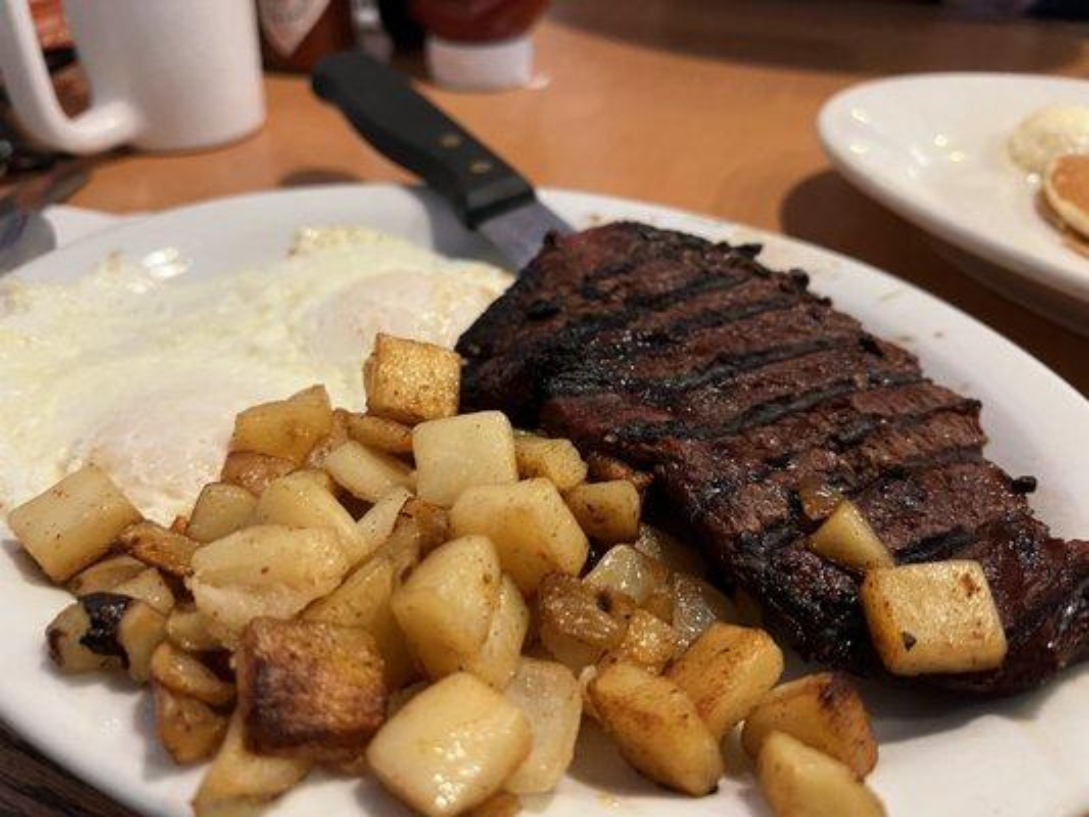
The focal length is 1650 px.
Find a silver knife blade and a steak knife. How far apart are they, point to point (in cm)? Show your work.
Silver knife blade: pixel (522, 231), depth ≈ 49.8 cm
Steak knife: pixel (438, 154), depth ≈ 52.2 cm
Gap in the image plane ≈ 3.8 cm
Depth gap = 52.2 - 49.8 = 2.4 cm
Straight-line distance = √(gap in the image plane² + depth gap²) = √(3.8² + 2.4²) = 4.5 cm
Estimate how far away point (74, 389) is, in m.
0.433
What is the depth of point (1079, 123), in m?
0.591
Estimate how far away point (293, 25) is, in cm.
69.9
